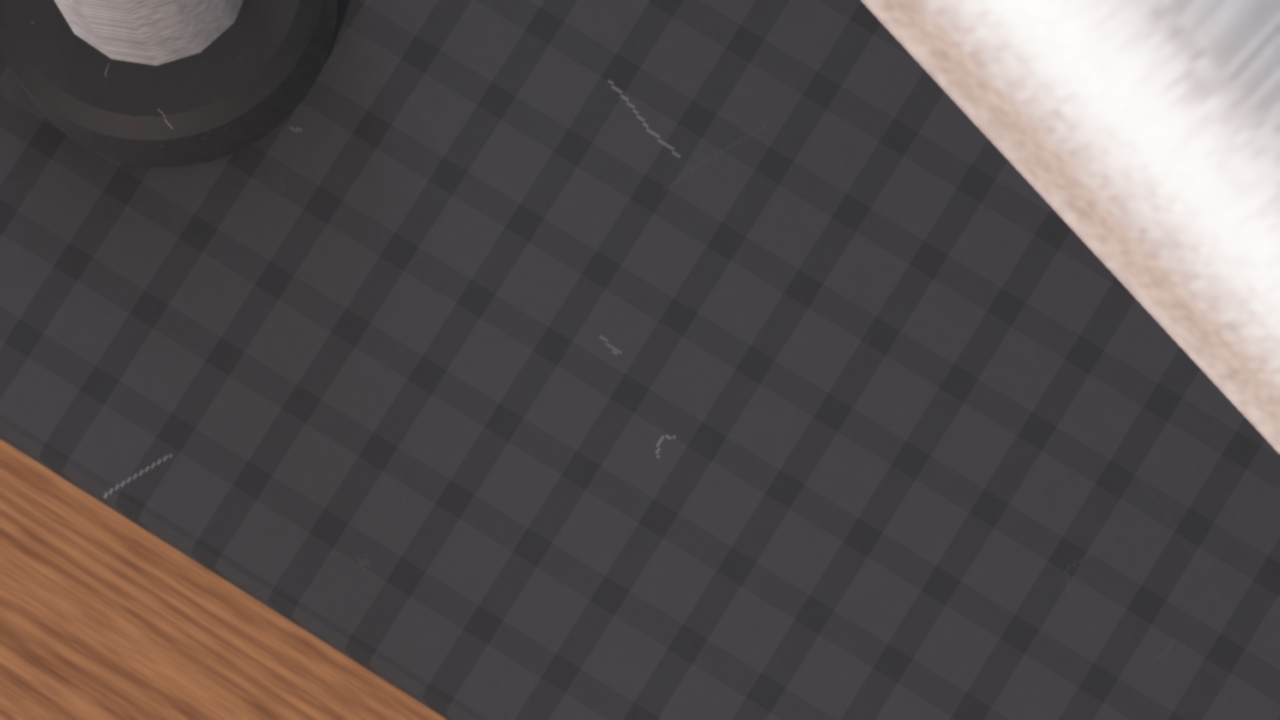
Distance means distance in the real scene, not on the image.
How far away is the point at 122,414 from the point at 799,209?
0.145 meters

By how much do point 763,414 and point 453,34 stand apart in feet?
0.334

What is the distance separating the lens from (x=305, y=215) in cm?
100.4

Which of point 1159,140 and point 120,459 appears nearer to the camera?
point 1159,140

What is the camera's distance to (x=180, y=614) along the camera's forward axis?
5.292 ft

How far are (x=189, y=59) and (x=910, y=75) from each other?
0.149 meters

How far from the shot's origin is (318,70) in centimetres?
100.2

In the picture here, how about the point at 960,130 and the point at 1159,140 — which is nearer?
the point at 1159,140

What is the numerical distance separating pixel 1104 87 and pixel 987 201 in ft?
1.852

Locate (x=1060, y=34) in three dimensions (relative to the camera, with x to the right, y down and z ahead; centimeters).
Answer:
(3.7, -2.9, 43.5)

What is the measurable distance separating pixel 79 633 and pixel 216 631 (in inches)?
1.78

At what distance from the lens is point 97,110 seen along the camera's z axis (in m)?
0.973

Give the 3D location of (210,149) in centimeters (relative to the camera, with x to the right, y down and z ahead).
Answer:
(-8.7, -4.3, 99.2)

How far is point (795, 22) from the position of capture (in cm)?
100.8

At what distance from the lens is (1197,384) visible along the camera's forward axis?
39.14 inches

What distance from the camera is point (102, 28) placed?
3.106 ft

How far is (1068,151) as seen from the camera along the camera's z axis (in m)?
0.444

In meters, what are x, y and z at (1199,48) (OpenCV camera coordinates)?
(0.050, -0.028, 0.436)

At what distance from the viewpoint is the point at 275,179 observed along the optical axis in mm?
1005

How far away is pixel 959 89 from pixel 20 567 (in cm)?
119.6
